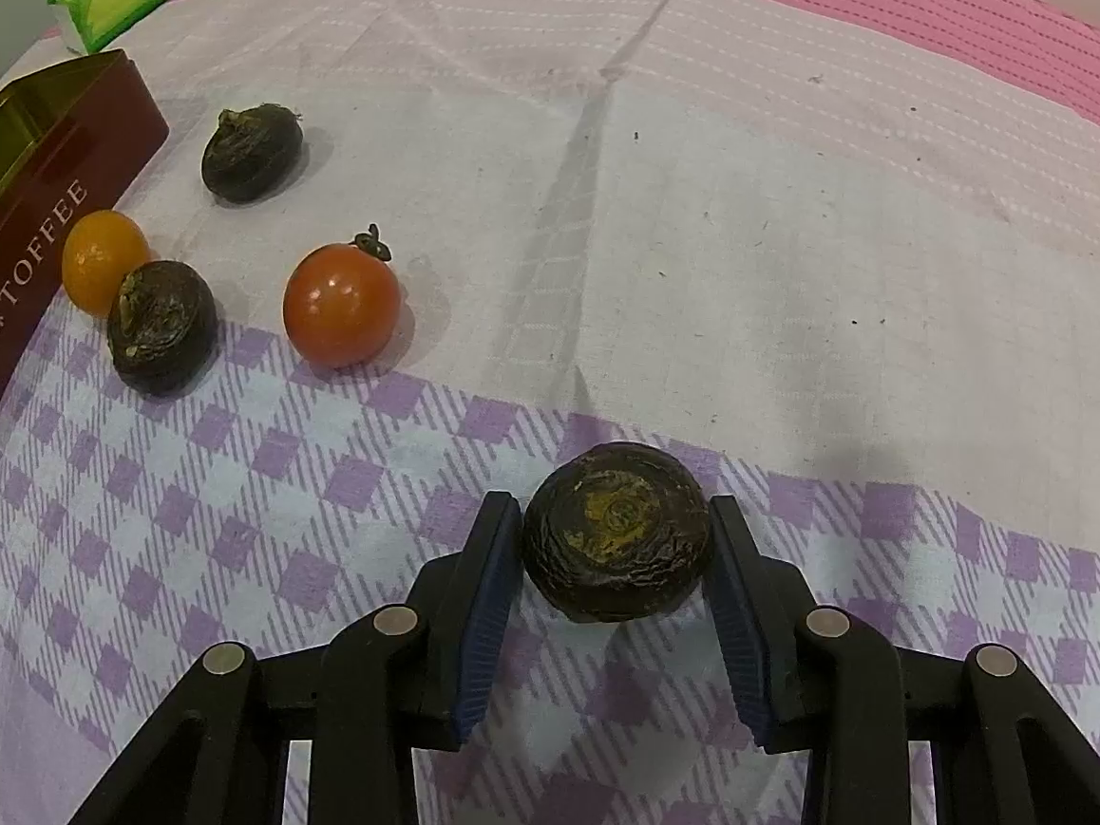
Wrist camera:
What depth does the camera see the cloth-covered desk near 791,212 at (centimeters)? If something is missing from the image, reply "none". about 17.3 centimeters
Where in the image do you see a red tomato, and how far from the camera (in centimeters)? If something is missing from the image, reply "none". 340,306, 12.9 centimeters
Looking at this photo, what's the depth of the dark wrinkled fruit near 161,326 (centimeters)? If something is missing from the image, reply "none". about 13.1 centimeters
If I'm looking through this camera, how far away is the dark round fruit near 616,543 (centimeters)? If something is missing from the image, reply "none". about 10.3 centimeters
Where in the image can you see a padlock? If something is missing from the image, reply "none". none
